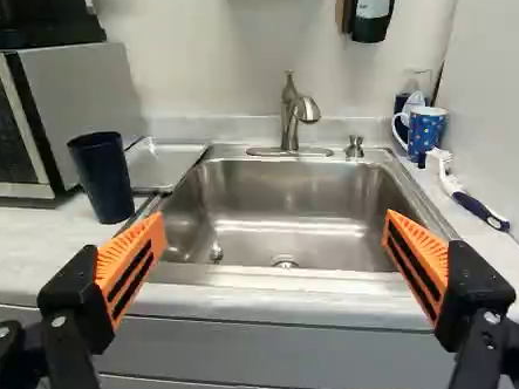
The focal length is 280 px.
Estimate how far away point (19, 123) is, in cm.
51.7
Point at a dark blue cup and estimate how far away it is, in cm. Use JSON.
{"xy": [103, 177], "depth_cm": 51.7}
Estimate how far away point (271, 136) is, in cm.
92.3
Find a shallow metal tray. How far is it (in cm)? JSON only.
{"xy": [161, 165], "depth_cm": 78.1}
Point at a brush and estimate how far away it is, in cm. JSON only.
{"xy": [477, 206], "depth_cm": 55.1}
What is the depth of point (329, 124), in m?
0.90
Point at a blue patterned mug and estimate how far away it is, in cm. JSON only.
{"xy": [427, 134], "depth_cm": 73.0}
